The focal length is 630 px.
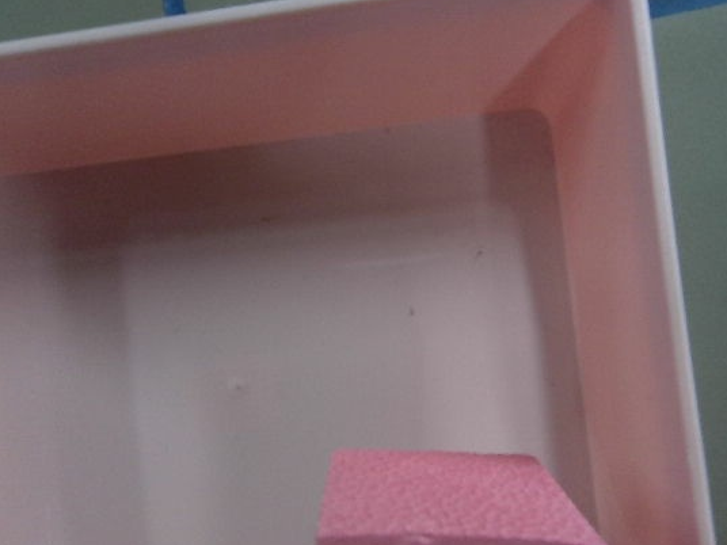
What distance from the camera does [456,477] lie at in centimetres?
12.9

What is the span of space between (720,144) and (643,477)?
0.500 feet

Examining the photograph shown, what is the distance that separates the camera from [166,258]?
29.5 cm

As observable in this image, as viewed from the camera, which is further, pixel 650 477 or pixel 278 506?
pixel 278 506

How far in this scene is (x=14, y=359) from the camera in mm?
302

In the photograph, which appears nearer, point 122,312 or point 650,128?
point 650,128

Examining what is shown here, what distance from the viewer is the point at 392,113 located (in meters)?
0.271

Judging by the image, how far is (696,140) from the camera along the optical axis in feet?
0.880

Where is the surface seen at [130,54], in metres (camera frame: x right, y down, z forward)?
(-0.073, -0.068, 0.203)

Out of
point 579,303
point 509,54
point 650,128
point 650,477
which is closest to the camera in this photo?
point 650,128

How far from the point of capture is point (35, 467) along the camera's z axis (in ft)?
0.972

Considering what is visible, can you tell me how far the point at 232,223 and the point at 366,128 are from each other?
7.5 cm

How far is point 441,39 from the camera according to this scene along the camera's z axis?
0.694 ft

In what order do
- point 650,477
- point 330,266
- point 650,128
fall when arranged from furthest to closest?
point 330,266 → point 650,477 → point 650,128

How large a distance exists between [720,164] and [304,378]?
8.08 inches

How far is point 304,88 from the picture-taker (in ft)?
0.792

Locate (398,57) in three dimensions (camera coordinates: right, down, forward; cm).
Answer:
(1.2, -7.5, 22.2)

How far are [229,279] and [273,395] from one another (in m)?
0.056

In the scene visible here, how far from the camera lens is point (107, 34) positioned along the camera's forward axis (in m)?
0.192

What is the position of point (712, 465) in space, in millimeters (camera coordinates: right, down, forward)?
(148, 82, 258)

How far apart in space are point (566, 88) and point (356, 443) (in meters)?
0.173

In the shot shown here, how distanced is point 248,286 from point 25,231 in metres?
0.112

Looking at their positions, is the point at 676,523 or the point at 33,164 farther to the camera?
the point at 33,164
